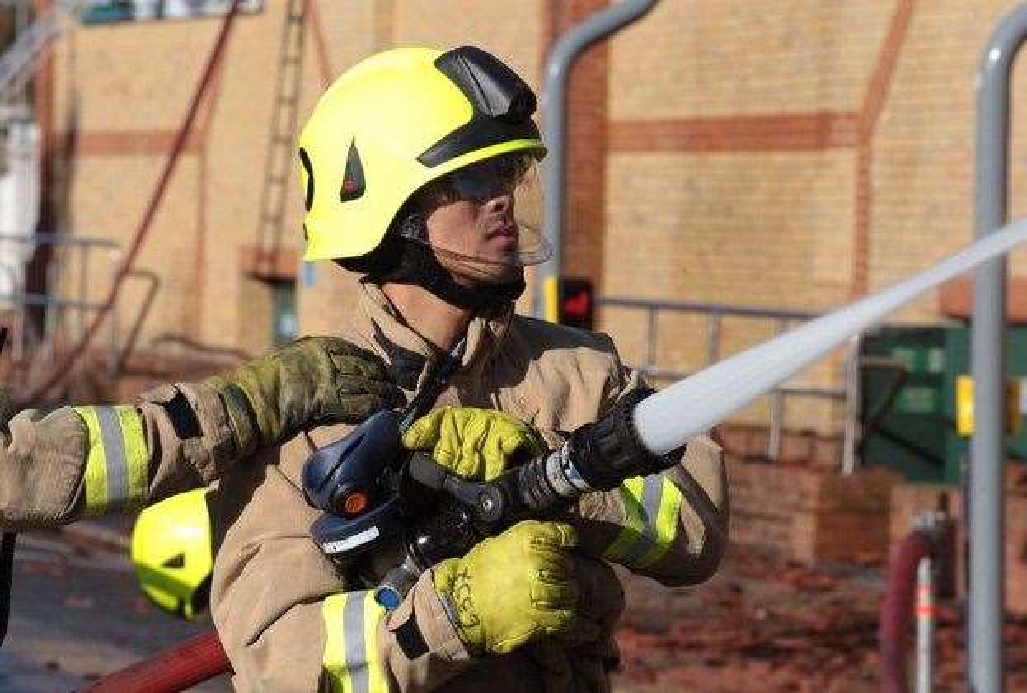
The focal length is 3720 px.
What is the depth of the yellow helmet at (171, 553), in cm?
571.4
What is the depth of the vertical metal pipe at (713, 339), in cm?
2307.9
